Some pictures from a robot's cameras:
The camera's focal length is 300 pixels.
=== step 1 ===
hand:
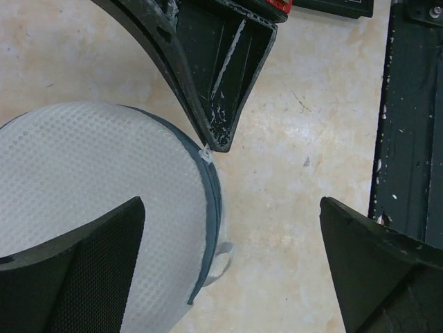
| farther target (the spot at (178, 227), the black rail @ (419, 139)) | The black rail @ (419, 139) |
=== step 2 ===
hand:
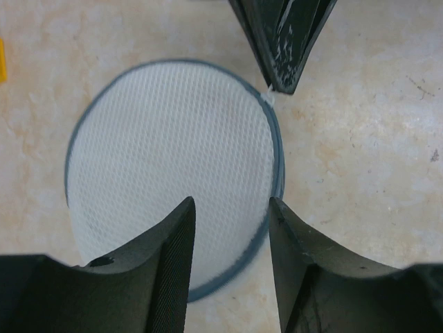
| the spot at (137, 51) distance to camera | 36.2 centimeters |
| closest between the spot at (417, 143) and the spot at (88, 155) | The spot at (88, 155) |
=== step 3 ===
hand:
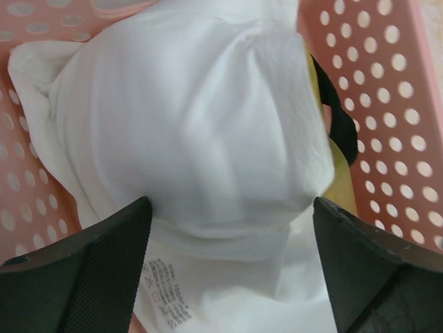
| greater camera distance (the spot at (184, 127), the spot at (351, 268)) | The spot at (184, 127) |
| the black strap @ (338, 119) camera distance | 17.0 centimeters |
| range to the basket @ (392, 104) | 16.3 centimeters |
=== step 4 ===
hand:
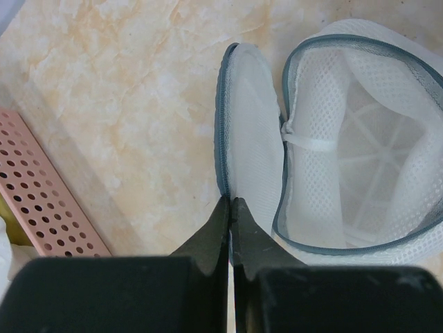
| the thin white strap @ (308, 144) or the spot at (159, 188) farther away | The spot at (159, 188) |
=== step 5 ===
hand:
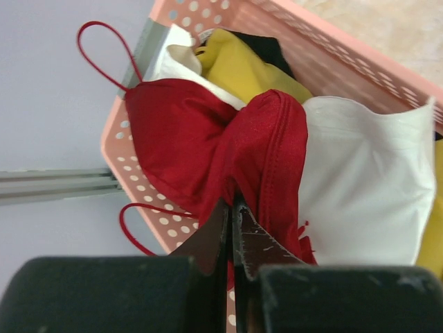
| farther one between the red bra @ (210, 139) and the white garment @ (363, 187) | The red bra |
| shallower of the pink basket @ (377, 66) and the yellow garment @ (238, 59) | The pink basket |
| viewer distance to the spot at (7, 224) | 36.7 centimeters |
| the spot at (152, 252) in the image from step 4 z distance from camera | 34.2 centimeters |
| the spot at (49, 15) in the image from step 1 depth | 32.3 centimeters |
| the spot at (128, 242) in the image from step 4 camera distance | 35.3 centimeters |
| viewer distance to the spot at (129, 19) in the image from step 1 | 14.8 centimeters |
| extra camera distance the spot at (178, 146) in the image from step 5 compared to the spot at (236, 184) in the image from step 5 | 8.7 centimeters |
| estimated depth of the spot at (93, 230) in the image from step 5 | 41.7 centimeters |
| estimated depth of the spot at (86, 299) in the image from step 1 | 9.2 centimeters |
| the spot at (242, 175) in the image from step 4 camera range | 15.3 centimeters |
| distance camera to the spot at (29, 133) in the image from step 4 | 38.4 centimeters |
